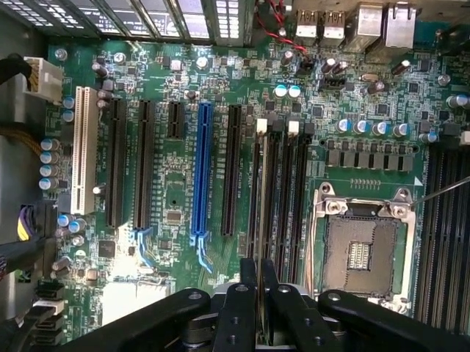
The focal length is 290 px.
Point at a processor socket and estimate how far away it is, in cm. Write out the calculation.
Location: (360, 246)
Edges: (308, 244), (413, 251)
Size in the image = √((413 - 308)² + (251 - 244)²) = 105 px
True size ≈ 7.7 cm
Distance from the camera = focal length × true size / size in the image = 290 × 7.7 / 105 = 21.3 cm
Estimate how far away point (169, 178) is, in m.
0.207
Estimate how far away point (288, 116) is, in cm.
20.4
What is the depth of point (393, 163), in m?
0.199
